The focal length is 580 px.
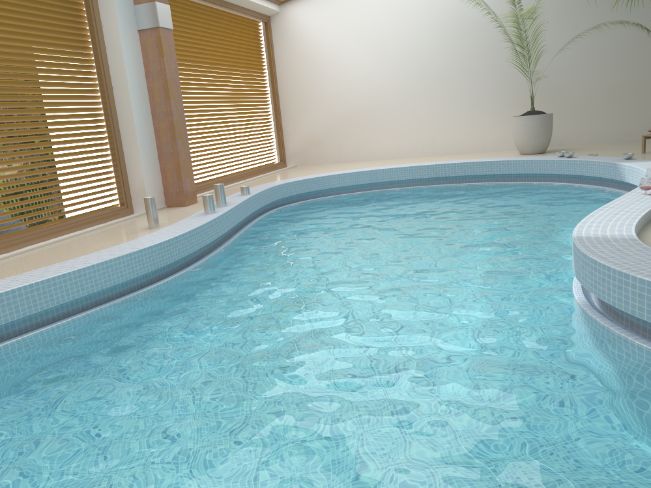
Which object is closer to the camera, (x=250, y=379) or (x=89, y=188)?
(x=250, y=379)

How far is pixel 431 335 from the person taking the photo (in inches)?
123

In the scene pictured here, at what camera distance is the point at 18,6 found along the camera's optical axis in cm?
592

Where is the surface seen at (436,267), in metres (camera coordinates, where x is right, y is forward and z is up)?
(0.85, 4.43, -0.18)

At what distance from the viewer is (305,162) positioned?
12.0 m

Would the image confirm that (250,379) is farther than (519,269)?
No

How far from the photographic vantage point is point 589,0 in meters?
9.85

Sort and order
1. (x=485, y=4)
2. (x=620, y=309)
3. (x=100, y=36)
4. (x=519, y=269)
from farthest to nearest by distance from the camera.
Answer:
(x=485, y=4), (x=100, y=36), (x=519, y=269), (x=620, y=309)

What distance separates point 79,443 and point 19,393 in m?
0.75

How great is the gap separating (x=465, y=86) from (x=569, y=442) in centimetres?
960

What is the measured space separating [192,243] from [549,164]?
207 inches

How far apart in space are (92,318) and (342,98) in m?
8.45

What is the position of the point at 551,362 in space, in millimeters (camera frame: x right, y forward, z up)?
(1043, 2670, -547)

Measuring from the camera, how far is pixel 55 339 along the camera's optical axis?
366 centimetres

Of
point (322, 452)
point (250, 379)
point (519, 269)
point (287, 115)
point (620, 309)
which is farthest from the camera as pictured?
point (287, 115)

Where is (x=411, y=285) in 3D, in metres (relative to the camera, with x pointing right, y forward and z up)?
(0.60, 4.04, -0.29)

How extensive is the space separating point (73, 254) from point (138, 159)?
2307 mm

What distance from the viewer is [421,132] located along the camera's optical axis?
11.2m

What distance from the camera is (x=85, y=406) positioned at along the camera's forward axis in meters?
2.68

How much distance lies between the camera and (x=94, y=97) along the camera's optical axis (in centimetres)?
696

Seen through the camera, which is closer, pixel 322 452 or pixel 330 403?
pixel 322 452

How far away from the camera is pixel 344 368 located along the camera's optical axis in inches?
111

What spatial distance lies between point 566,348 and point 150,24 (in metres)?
6.16
